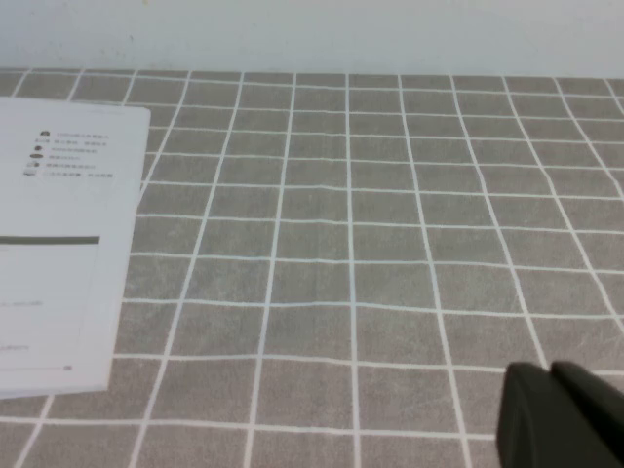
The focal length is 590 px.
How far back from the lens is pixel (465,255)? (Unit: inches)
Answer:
14.5
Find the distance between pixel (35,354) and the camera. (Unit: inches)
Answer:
11.6
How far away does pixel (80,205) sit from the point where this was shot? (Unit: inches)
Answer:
15.4
